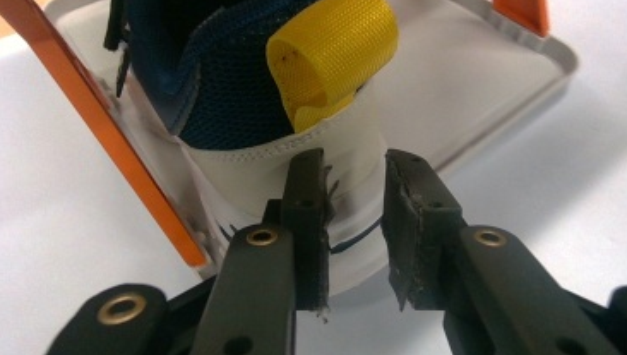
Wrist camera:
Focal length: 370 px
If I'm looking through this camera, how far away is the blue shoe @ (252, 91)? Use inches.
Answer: Somewhere near 4.5 inches.
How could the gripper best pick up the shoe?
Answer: Close the fingers on the fabric pull tab at the heel and lift gently.
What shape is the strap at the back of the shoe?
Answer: A folded loop
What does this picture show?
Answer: A black two-fingered gripper is reaching toward the heel of a dark blue and white shoe with a yellow pull loop, which sits on a white rack with orange parts.
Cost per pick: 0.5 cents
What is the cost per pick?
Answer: The cost per pick is 0.5 cents.
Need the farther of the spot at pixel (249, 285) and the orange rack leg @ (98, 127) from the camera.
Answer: The orange rack leg @ (98, 127) is further away.
